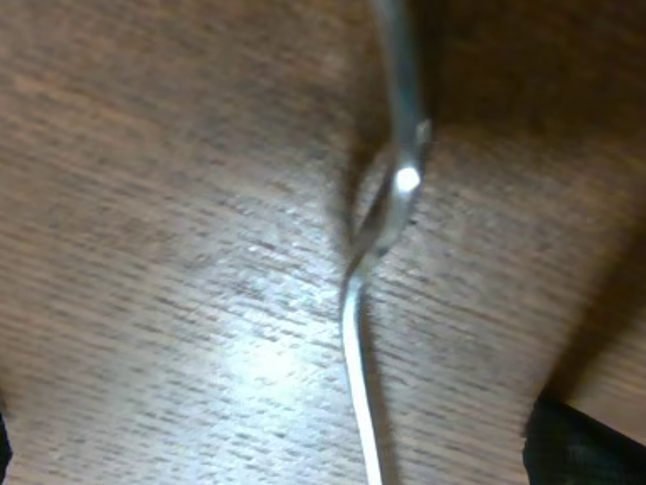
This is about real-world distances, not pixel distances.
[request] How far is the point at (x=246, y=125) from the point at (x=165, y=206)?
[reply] 1.6 centimeters
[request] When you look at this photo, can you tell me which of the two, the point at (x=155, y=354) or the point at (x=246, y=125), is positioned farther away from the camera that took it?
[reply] The point at (x=155, y=354)
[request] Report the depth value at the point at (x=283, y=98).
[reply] 6.4 centimeters
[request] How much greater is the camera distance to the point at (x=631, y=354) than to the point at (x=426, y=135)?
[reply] 2.5 centimeters
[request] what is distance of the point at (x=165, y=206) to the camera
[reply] 7.1 centimeters
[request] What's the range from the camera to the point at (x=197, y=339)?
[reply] 8.6 centimeters
